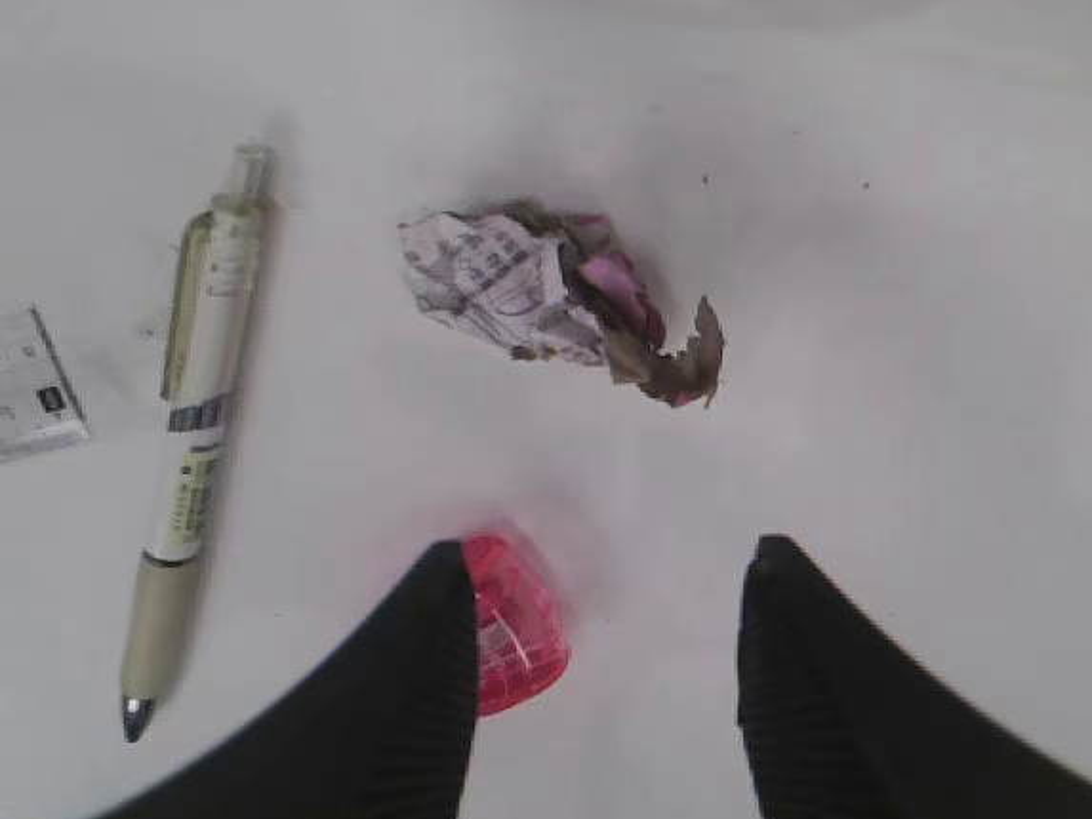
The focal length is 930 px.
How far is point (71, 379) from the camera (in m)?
0.21
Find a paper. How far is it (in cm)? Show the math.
Position in the image: (540, 282)
Edges: (400, 240), (722, 335)
Size in the image = √((722 − 400)² + (335 − 240)²) = 336 px
True size ≈ 6.8 cm
Distance = focal length × true size ÷ size in the image = 930 × 6.8 ÷ 336 = 18.8 cm
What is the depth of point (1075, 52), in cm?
19.0
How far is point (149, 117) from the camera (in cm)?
19.2
